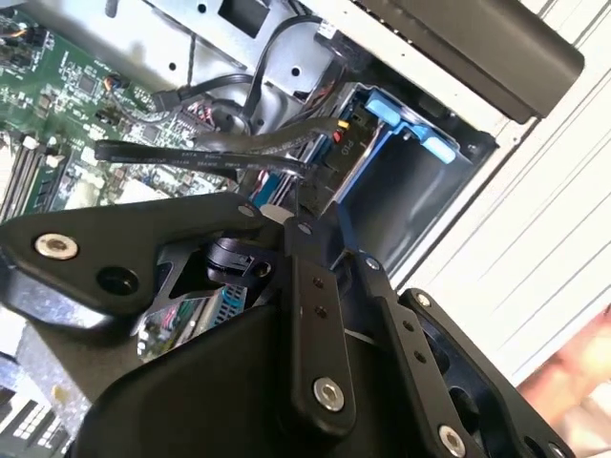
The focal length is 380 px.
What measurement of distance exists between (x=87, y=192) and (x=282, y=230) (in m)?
0.280

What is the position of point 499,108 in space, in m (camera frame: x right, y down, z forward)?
(0.082, -0.051, 0.158)

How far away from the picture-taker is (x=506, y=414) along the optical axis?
0.267ft

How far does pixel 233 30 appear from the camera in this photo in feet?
0.689

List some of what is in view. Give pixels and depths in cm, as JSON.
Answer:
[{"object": "blue carrier", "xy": [410, 124], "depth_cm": 18.4}]

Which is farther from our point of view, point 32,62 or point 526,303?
point 526,303

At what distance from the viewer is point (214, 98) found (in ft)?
0.969

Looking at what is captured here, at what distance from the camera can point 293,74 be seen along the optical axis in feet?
0.718

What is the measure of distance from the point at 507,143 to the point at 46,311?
174 mm

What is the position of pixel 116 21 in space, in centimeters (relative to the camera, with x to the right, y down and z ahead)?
(-14.5, -16.0, 29.0)

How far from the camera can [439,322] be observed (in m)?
0.105

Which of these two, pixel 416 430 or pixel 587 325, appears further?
pixel 587 325

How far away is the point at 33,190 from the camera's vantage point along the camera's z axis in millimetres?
296

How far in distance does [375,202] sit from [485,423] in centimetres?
18.6

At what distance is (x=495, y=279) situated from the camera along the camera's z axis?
15.03 inches

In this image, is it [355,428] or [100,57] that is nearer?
[355,428]

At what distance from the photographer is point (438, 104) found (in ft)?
0.532

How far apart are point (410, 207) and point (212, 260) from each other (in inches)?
6.02
